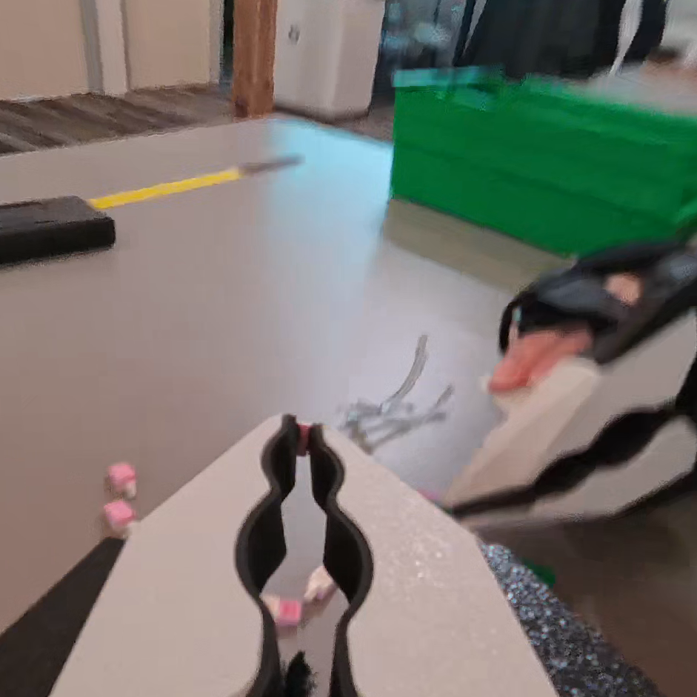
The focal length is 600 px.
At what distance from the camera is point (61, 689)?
0.061 m

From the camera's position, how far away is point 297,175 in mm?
719

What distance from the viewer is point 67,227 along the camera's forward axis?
44.7 centimetres

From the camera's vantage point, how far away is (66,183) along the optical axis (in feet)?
1.950

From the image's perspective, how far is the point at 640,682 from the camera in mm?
68

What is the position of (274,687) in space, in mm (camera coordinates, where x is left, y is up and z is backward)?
(9, -43, -67)

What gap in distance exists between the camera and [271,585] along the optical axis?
8.37 inches

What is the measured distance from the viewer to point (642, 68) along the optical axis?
2.761 m

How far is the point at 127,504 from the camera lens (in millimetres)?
239

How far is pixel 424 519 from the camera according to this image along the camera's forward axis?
0.098 metres
